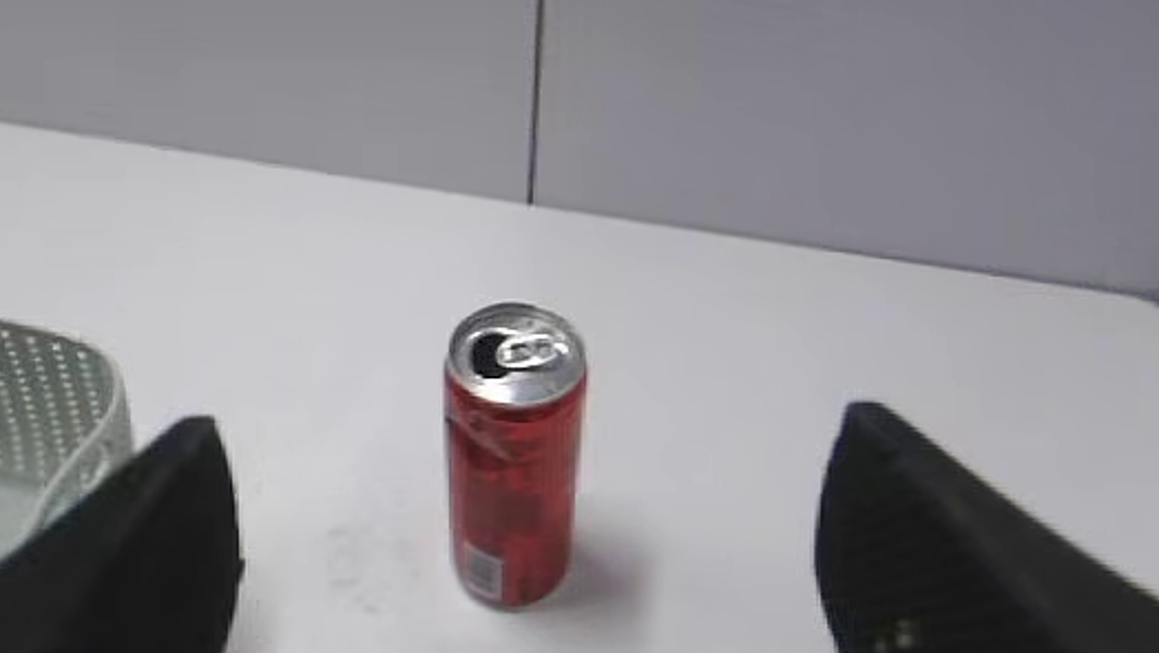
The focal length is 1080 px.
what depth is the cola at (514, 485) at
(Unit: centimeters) 41.6
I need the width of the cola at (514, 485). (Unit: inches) 2.0
